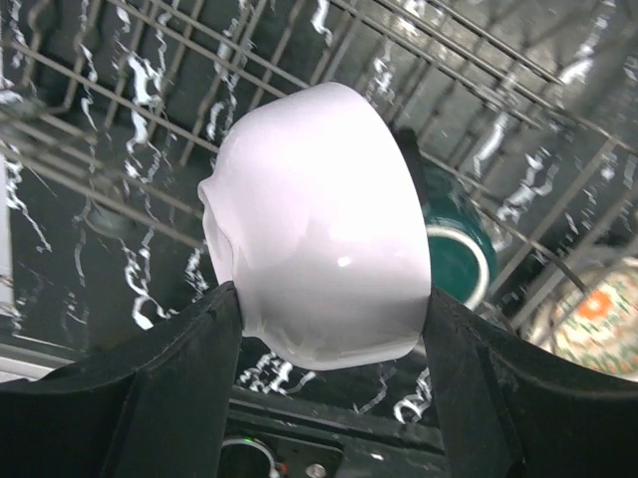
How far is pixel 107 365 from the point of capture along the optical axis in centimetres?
8.0

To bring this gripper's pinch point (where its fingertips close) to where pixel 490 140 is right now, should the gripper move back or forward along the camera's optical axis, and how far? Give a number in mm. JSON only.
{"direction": "forward", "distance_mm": 157}

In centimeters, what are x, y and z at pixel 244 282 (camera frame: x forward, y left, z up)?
(13.3, 2.2, -1.3)

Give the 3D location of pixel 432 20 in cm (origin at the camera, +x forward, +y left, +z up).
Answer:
(27.7, -7.4, 14.2)

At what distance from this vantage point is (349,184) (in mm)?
121

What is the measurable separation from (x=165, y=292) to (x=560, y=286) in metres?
0.328

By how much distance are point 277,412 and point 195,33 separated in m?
0.341

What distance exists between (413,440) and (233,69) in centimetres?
38.8

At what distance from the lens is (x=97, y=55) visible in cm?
30.0

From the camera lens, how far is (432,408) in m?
0.413

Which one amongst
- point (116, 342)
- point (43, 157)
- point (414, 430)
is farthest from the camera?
point (414, 430)

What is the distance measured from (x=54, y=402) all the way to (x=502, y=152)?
1.041 feet

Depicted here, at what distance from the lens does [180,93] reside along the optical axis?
12.06 inches

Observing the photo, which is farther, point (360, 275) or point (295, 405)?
point (295, 405)

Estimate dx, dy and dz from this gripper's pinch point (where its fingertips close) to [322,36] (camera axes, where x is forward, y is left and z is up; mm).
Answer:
(136, 2, 153)

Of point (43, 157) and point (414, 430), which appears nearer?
point (43, 157)

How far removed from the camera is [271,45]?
0.950 feet

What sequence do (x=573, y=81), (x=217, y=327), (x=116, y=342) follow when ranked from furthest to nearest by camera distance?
1. (x=116, y=342)
2. (x=573, y=81)
3. (x=217, y=327)

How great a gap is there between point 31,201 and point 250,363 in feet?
0.739

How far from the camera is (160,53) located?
0.296m

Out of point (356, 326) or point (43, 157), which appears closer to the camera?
point (356, 326)

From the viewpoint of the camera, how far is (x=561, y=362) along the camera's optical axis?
8.0 centimetres

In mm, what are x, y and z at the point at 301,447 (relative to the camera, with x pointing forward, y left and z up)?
(441, 18, -215)

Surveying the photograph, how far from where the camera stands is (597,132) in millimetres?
300

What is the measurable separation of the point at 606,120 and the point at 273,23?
0.242 meters

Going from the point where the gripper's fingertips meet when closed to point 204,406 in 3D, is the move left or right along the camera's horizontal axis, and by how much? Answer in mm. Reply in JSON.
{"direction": "left", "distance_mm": 33}

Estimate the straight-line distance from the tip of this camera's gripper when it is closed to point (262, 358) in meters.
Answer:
0.270
